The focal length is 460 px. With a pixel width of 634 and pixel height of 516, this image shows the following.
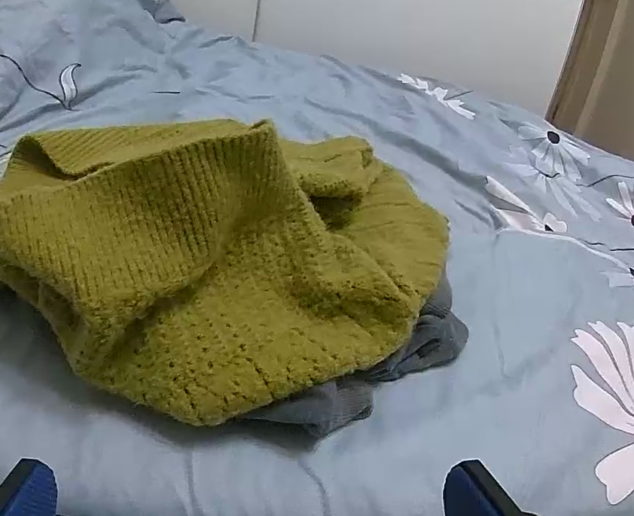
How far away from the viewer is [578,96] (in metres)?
2.919

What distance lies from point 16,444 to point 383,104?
80.9 cm

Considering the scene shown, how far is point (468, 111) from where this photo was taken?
3.084ft

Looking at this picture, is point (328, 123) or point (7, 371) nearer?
point (7, 371)

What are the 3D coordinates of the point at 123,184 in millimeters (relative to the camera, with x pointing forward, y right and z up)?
(223, -99, 40)

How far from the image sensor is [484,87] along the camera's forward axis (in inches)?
57.70

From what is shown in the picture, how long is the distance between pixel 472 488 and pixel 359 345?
16.6cm

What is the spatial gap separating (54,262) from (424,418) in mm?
234

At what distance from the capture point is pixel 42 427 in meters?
0.217

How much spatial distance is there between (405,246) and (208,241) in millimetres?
156

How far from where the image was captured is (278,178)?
0.265 m

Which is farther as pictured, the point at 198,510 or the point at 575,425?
the point at 575,425

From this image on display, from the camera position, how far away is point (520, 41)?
1.361m

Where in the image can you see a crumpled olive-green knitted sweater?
(205, 273)

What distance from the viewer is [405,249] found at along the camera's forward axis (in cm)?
33.5

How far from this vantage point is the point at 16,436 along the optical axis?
20.8 cm

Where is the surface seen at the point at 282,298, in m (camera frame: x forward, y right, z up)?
(0.281, -0.021, -0.025)

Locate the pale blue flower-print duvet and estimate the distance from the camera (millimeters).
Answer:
[175,477], 215 millimeters

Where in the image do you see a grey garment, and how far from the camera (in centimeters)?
(416, 356), 30.7 centimeters

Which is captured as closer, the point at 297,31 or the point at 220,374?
the point at 220,374
